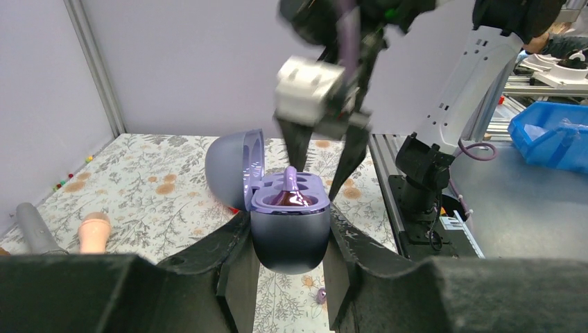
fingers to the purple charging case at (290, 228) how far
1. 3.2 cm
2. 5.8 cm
2. 5.8 cm
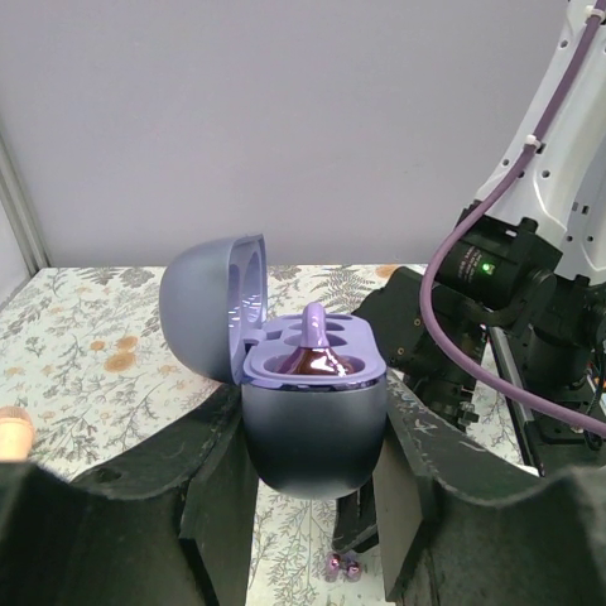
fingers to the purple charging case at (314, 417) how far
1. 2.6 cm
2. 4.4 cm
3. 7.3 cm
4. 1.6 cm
2. 4.4 cm
